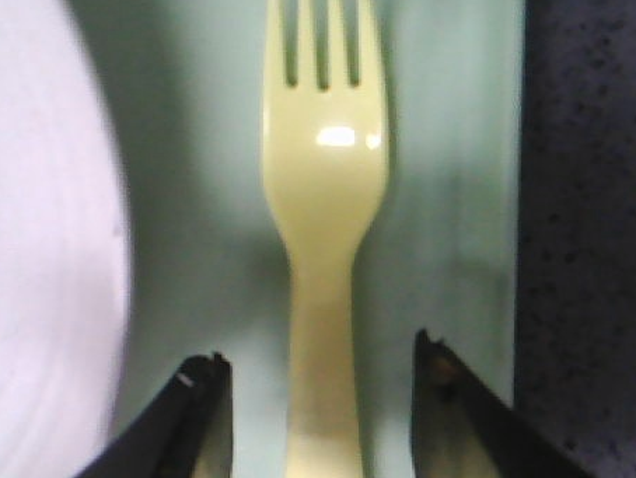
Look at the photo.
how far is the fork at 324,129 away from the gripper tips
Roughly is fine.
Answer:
Approximately 0.05 m.
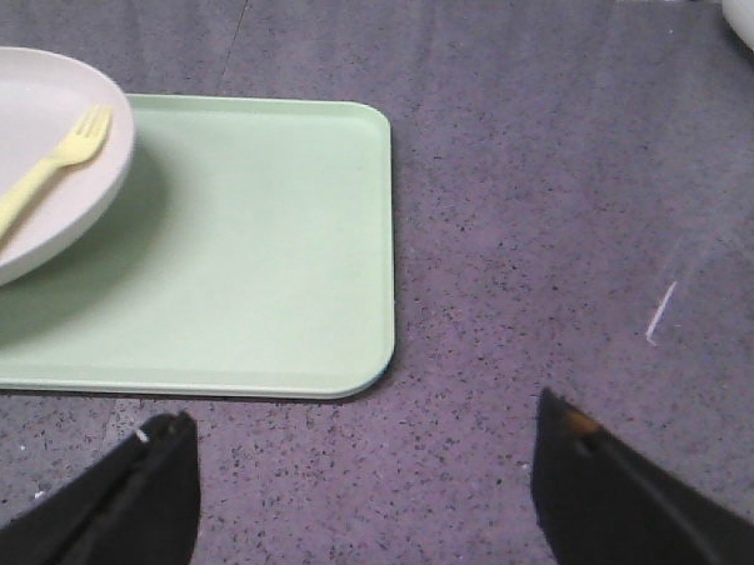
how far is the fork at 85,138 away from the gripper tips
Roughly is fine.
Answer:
Approximately 0.38 m.
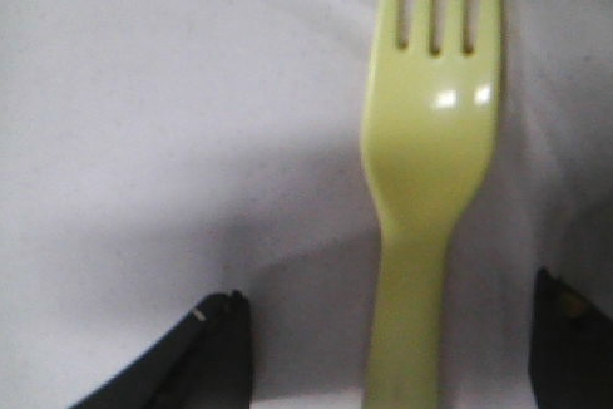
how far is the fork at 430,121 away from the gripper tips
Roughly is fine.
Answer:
Approximately 0.04 m.
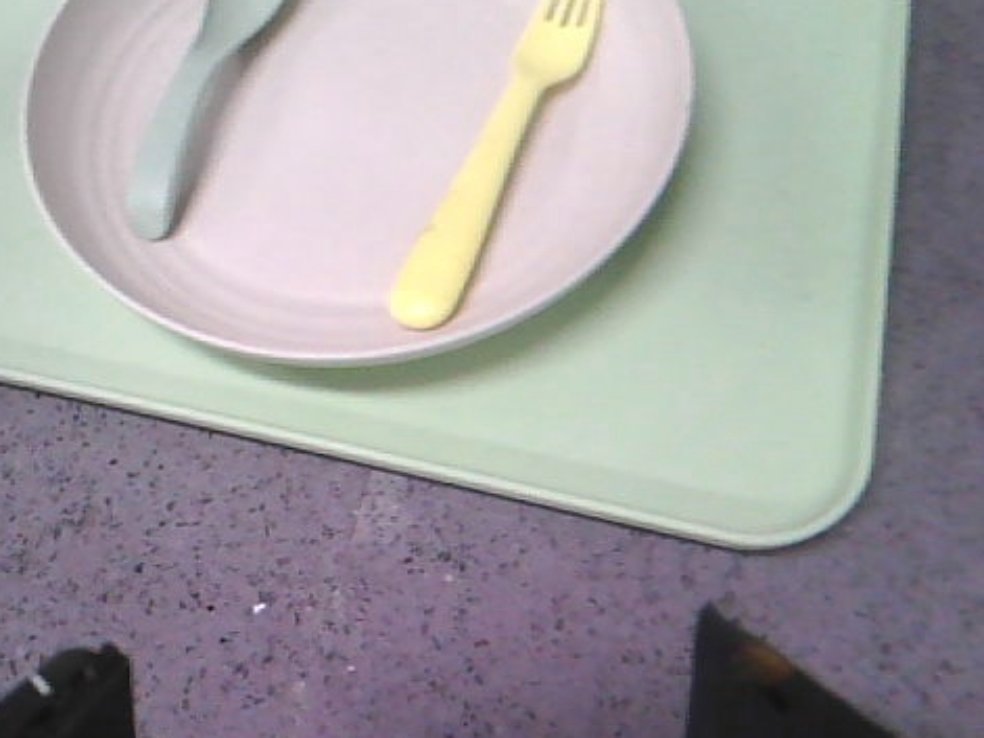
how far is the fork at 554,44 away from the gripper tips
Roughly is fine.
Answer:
Approximately 0.32 m.
